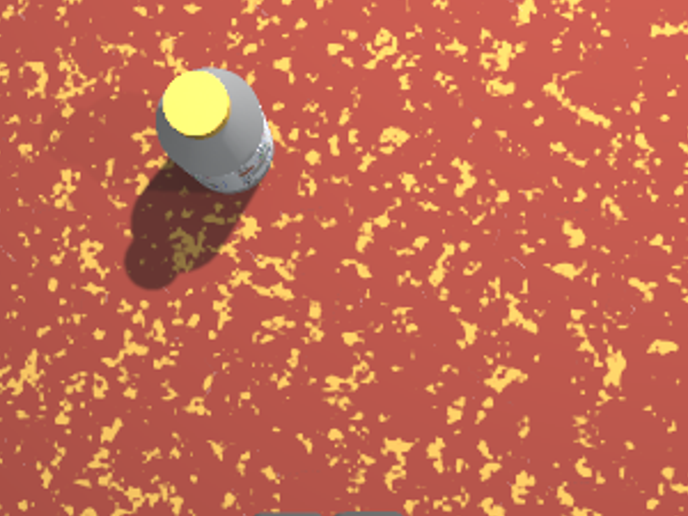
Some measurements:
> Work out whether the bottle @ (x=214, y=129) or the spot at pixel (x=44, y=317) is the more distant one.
the spot at pixel (x=44, y=317)
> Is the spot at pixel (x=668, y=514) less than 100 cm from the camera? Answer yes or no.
yes
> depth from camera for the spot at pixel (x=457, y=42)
55.7 cm
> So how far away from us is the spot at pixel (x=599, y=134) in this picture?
55.6 cm
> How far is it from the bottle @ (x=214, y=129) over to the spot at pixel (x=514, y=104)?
22.1 cm
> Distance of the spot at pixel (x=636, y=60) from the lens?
55.8 cm
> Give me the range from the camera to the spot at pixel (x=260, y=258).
55.1 cm
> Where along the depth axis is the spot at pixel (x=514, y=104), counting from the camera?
55.6 cm
